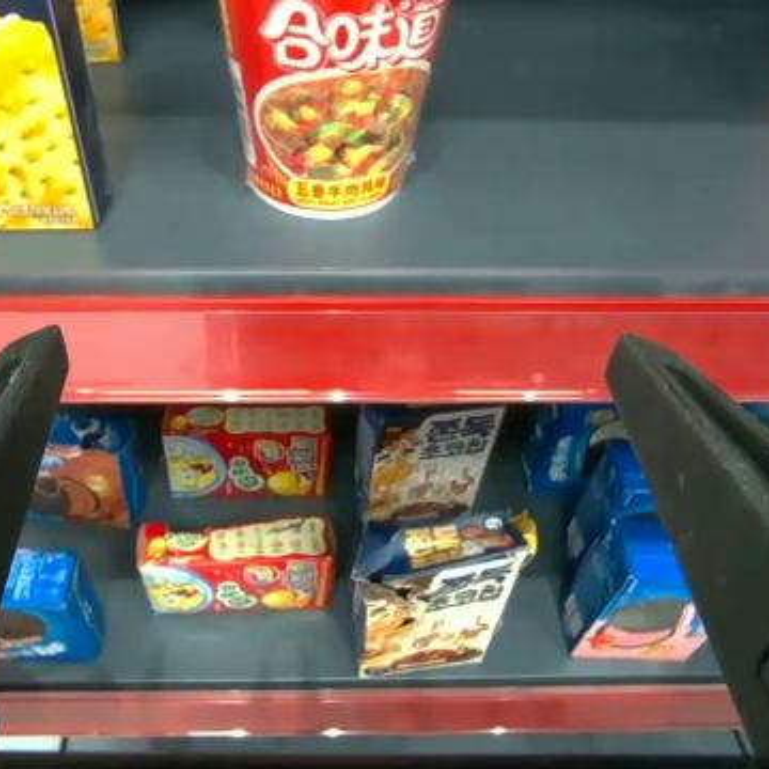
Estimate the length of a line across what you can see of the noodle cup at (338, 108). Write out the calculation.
Actual size ≈ 6.8 cm
Opposite edges: (242, 108), (421, 108)
Size in pixels = 421 − 242 = 179 px
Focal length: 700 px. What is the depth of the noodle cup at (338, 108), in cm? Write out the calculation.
Depth = focal length × actual size ÷ size in pixels = 700 × 6.8 ÷ 179 = 26.6 cm
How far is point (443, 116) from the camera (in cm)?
34.4
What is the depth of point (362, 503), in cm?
62.9
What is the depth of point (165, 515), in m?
0.641
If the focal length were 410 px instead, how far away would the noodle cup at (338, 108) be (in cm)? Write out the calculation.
Depth = focal length × actual size ÷ size in pixels = 410 × 6.8 ÷ 179 = 15.6 cm
